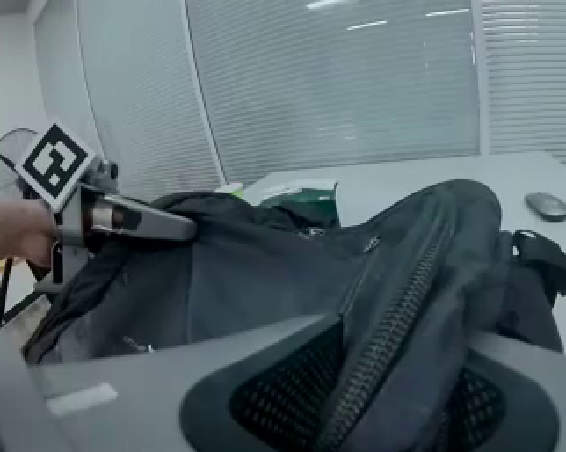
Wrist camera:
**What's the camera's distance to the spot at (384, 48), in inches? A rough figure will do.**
approx. 26 in

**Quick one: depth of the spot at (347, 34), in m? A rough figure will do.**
approx. 0.70 m

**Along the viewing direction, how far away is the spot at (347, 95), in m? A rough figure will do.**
approx. 0.80 m

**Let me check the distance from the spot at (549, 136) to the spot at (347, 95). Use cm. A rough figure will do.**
approx. 69 cm

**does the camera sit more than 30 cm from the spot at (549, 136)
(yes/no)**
yes

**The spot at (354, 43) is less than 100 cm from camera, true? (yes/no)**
yes

